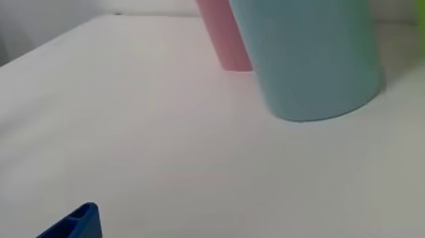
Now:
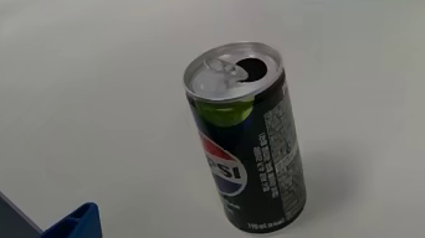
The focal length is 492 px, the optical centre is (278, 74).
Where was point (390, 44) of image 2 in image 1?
[383, 178]
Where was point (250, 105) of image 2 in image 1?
out of view
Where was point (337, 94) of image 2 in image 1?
out of view
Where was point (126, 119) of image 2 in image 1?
out of view
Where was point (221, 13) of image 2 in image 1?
[219, 148]
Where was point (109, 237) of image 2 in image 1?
out of view
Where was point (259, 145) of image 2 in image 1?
out of view
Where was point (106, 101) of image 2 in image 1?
out of view
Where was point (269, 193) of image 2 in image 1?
out of view
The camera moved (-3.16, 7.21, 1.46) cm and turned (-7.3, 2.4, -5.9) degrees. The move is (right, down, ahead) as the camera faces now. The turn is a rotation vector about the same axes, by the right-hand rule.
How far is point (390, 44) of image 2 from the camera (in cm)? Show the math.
Same point in image 1: (383, 178)
Lens distortion: small
Without the rotation = (383, 178) rotated by (7.3, -2.4, 5.9) degrees = (352, 122)
Shift in y = 122 - 44 = 78 px
Pixels from centre = 122 - 74 = 48 px
Depth = (focal length * move down - pixels from centre * move ahead) / shift = (492 * 7.21 - 48 * 1.46) / 78 = (3547.32 - 70.08) / 78 = 3477.24 / 78 = 44.6 cm
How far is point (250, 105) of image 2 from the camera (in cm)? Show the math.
Same point in image 1: out of view, so can't triangulate
Estimated depth ≈ 23.3 cm
